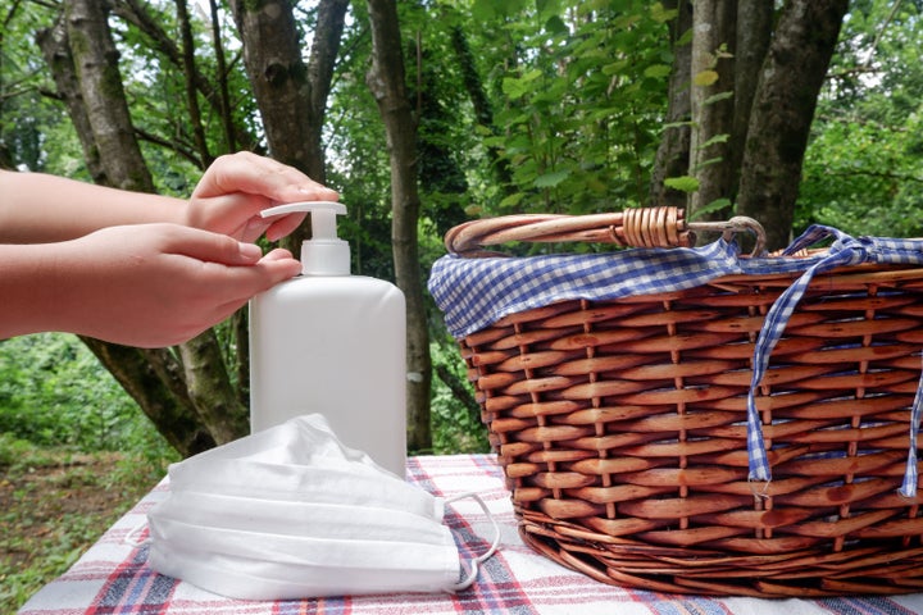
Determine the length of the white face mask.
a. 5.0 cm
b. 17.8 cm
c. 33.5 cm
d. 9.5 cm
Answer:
b.
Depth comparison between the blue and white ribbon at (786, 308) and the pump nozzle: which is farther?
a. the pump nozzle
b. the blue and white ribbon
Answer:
a.
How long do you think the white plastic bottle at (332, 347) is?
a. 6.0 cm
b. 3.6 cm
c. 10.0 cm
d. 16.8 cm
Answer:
d.
